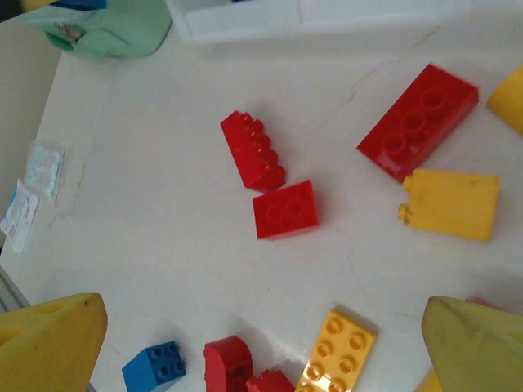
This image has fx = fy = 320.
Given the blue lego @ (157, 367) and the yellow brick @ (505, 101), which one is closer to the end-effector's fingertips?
the yellow brick

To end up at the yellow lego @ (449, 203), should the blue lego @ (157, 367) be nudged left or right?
right

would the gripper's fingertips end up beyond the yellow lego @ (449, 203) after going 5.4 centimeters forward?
no

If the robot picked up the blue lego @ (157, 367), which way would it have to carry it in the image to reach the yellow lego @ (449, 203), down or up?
up

